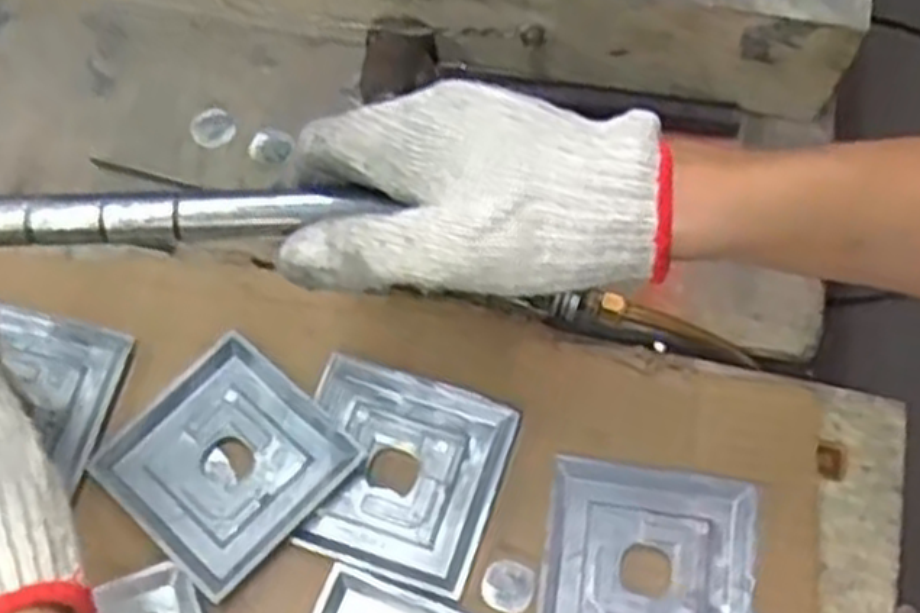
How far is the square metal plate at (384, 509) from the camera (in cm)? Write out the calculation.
Opposite edges: (427, 379), (363, 568)
Actual span ≈ 8.7 cm
Span in pixels = √((427 − 363)² + (568 − 379)²) = 200 px
Focal length ≈ 1080 px
Distance from the camera = focal length × actual span / span in pixels = 1080 × 8.7 / 200 = 47.0 cm
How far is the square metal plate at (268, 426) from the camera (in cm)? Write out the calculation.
Opposite edges: (149, 536), (301, 389)
Actual span ≈ 9.3 cm
Span in pixels = √((301 − 149)² + (536 − 389)²) = 211 px
Distance from the camera = focal length × actual span / span in pixels = 1080 × 9.3 / 211 = 47.6 cm
